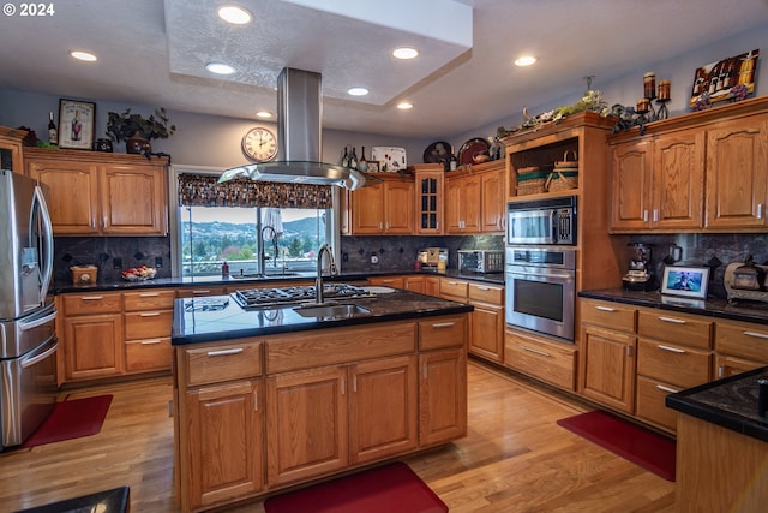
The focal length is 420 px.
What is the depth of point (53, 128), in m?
3.926
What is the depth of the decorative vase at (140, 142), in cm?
416.8
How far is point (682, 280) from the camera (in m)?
3.021
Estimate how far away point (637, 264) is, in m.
3.383
